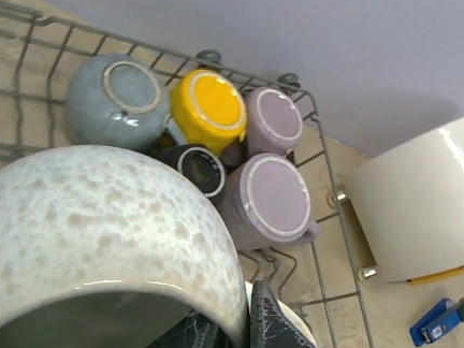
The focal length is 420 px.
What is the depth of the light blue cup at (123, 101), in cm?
36.6
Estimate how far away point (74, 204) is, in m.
0.093
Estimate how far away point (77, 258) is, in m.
0.086
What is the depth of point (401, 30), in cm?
50.7
